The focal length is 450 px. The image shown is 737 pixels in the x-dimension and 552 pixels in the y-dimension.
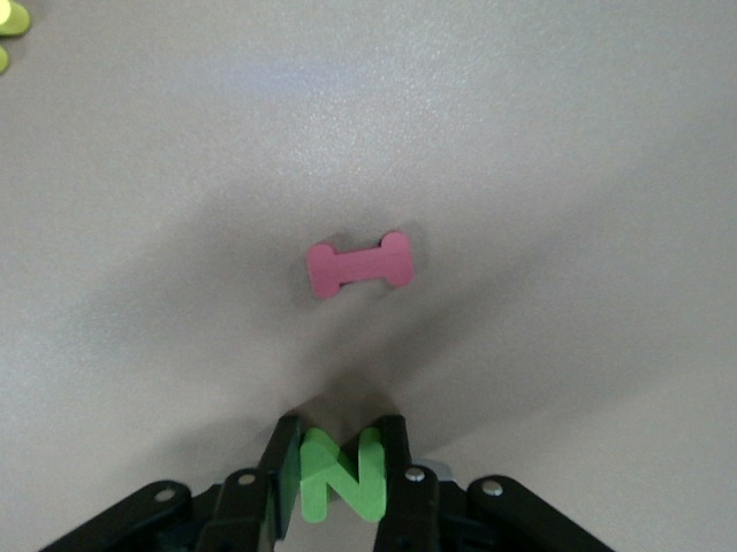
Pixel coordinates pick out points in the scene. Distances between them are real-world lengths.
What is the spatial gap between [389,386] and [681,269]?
0.106 m

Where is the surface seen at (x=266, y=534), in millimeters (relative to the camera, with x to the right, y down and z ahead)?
(-24, 58, 100)

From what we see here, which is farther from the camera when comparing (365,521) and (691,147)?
(365,521)

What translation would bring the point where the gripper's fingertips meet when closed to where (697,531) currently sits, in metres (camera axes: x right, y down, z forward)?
(0.135, 0.037, 0.004)

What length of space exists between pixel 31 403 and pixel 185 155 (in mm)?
101

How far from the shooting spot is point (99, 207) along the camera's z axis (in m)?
0.140

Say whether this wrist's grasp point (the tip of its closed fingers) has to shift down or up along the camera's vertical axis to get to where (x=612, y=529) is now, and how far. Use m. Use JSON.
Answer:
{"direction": "down", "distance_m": 0.036}

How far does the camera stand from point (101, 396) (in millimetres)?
152

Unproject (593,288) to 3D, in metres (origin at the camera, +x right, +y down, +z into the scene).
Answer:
(0.075, 0.003, 0.149)

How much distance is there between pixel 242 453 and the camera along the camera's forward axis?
0.515 ft

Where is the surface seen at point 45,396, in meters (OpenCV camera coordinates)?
(-0.111, 0.041, 0.151)

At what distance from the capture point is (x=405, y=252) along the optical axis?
13.7 centimetres

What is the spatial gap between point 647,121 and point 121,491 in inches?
8.58

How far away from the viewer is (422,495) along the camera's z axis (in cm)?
10.8

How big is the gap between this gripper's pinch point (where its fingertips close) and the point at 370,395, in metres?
0.024

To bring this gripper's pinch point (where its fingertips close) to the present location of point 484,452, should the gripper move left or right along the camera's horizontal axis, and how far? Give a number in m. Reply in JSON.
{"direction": "right", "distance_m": 0.051}

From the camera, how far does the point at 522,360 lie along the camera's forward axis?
0.153 metres

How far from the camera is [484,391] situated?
0.508 ft

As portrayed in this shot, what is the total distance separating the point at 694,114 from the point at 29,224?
0.213 m

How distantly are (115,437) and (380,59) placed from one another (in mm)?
154

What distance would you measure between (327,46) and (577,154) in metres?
0.084

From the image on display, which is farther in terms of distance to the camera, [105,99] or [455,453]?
[455,453]

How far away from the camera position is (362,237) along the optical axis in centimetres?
14.3

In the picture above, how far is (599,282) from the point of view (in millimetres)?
148

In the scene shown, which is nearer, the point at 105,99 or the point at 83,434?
the point at 105,99
